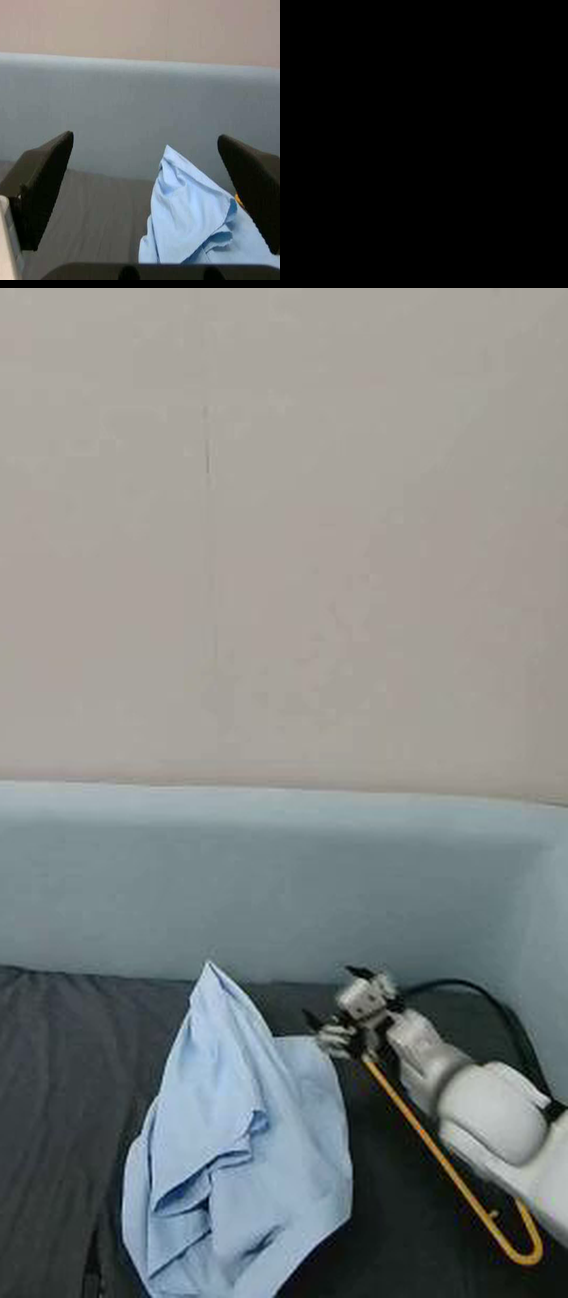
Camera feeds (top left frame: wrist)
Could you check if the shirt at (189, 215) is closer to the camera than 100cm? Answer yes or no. yes
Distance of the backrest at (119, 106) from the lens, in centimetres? 78.1
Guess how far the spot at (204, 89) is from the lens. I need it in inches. 29.5
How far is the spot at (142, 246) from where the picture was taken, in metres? 0.403
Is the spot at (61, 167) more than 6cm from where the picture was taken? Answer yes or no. yes
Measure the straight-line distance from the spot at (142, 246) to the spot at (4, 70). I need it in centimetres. 81.8
